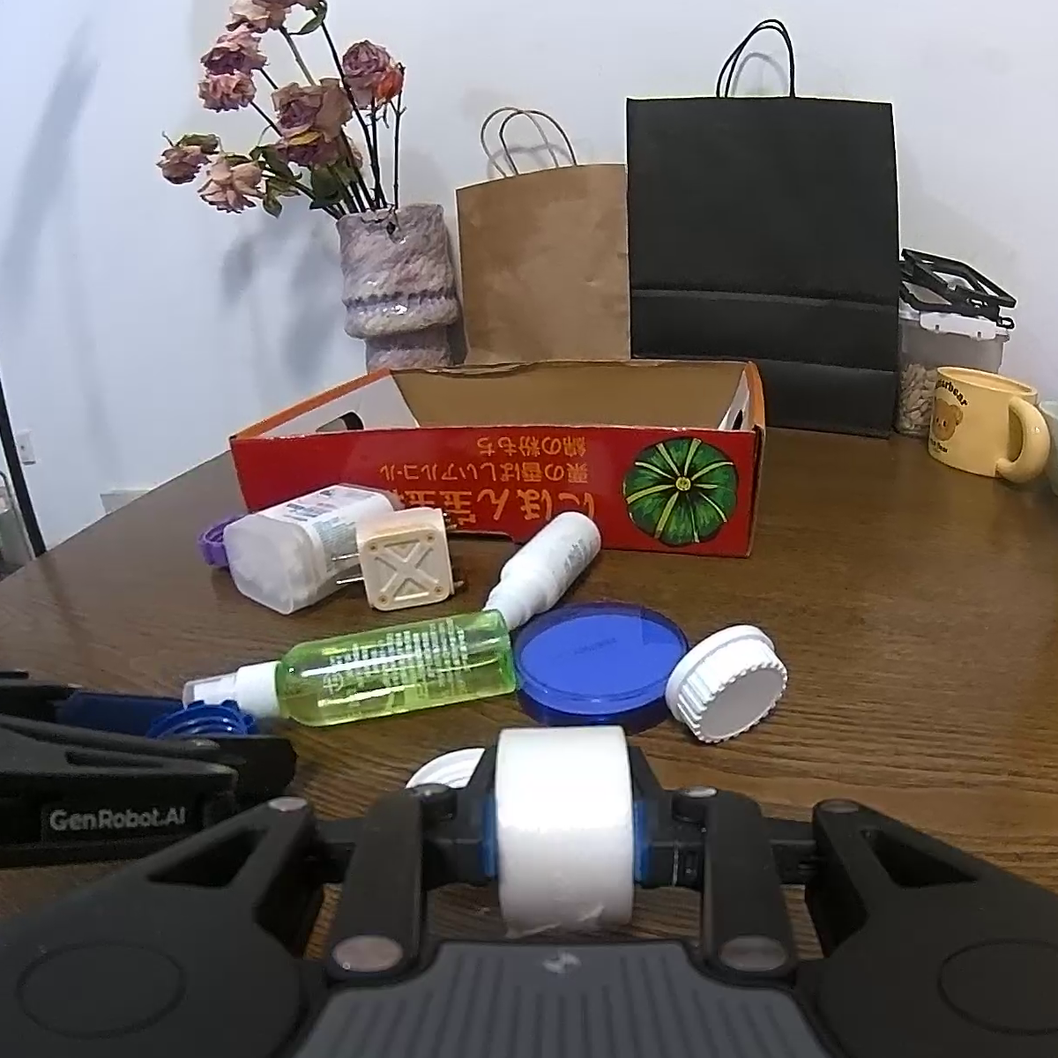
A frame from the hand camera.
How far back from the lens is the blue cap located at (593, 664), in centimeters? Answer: roughly 24.4 centimeters
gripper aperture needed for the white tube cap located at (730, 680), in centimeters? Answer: roughly 3.9 centimeters
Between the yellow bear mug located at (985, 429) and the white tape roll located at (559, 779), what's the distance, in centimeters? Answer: roughly 51.4 centimeters
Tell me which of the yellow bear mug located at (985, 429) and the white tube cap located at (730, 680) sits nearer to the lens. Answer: the white tube cap
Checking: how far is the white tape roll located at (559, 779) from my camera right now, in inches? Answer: roughly 4.2 inches
